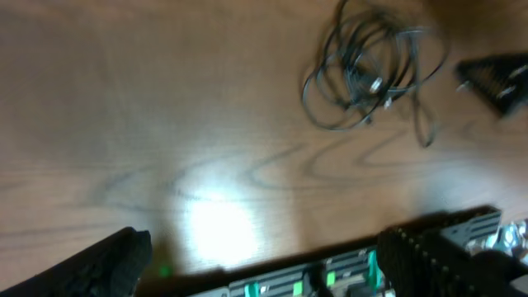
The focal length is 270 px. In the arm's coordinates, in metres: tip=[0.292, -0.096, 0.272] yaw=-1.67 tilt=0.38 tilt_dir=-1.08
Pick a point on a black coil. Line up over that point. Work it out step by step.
Black coil: pixel (374, 27)
Going straight down, the gripper lands at: (198, 122)
Error right in the picture ≈ 0.260 m
Error up in the picture ≈ 0.134 m
Picture right, in the arm's axes = (cos(yaw), sin(yaw)) = (cos(-1.67), sin(-1.67)) = (-0.099, -0.995)
Picture up, in the arm's axes = (-sin(yaw), cos(yaw)) = (0.995, -0.099)
Move = error right * picture right + error up * picture up = 0.260 * (-0.099, -0.995) + 0.134 * (0.995, -0.099) = (0.108, -0.272) m
Target = tip + move = (0.292, -0.096) + (0.108, -0.272) = (0.400, -0.368) m
Length of the move = sqrt(0.108^2 + (-0.272)^2) = 0.293 m
Already lined up (within 0.02 m)? 0.293 >= 0.02, so no
